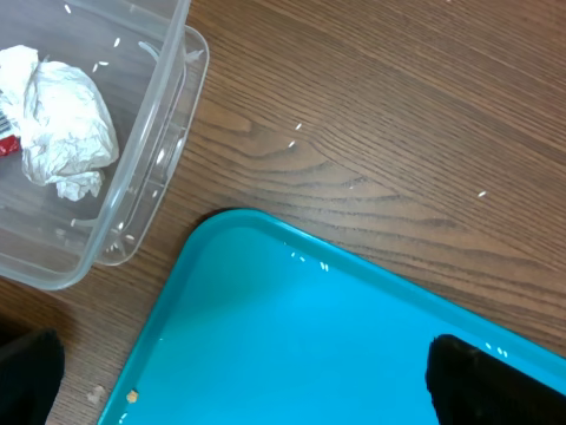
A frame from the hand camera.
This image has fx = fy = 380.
Depth ordering question: the white napkin at pixel (63, 118) in front of the small crumb at pixel (133, 397) relative to the camera?
(1) No
(2) Yes
Answer: 2
What is the Euclidean distance between the white napkin at pixel (63, 118) and point (386, 122)?
(1) 24.1 centimetres
(2) 11.8 centimetres
Answer: 1
For this image, is point (541, 229) less than 60 centimetres away from the camera?
(1) Yes
(2) No
Answer: 1
Please determine how far apart the small crumb at pixel (133, 397) and point (508, 275) are.
(1) 21.7 centimetres
(2) 32.4 centimetres
Answer: 2
Quick one: depth of point (459, 70)?
(1) 21.7 centimetres
(2) 32.6 centimetres
Answer: 2
is point (348, 168) further away than 43 centimetres from cam
(1) No
(2) Yes
Answer: 1
Give me the range from the camera to point (67, 399).
(1) 17.0 centimetres
(2) 10.0 centimetres
(3) 28.9 centimetres
(4) 5.9 centimetres
Answer: 3
Point (508, 275) — depth?
(1) 52.9 centimetres
(2) 82.8 centimetres
(3) 33.8 centimetres
Answer: 3
